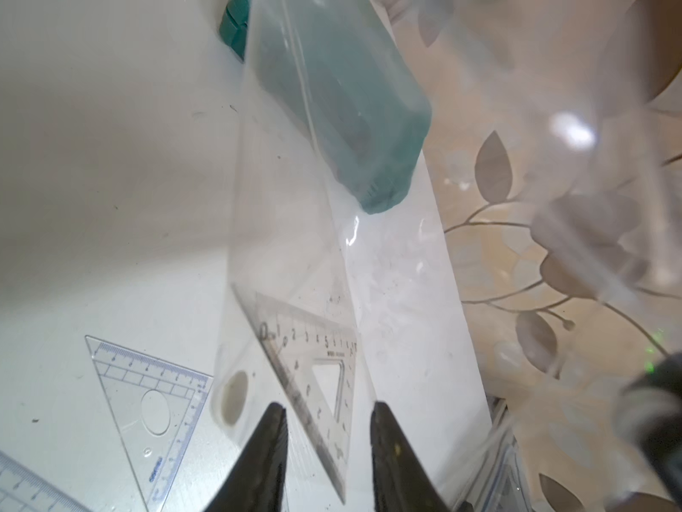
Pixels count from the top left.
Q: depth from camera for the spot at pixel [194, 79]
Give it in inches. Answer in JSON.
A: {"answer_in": 9}
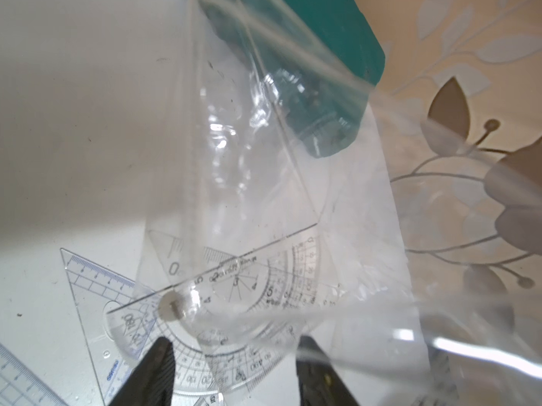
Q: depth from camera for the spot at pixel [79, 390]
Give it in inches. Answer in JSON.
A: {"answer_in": 6}
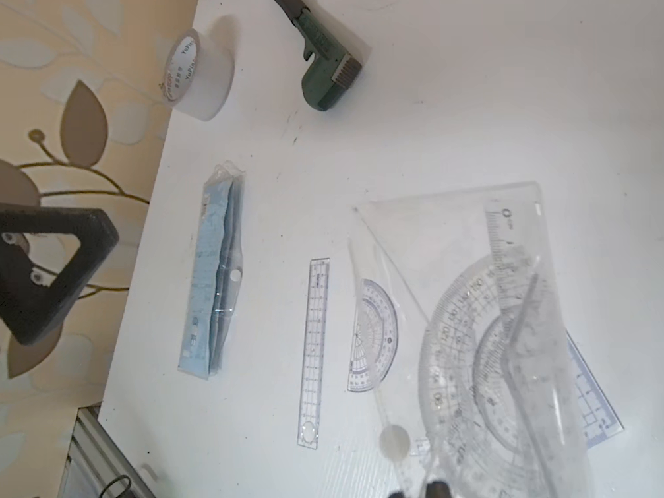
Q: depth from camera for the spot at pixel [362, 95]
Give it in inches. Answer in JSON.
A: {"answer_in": 17}
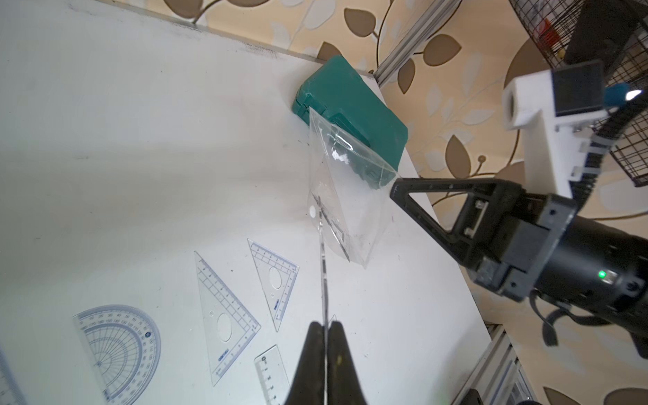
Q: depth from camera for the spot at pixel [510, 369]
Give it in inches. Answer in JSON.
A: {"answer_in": 20}
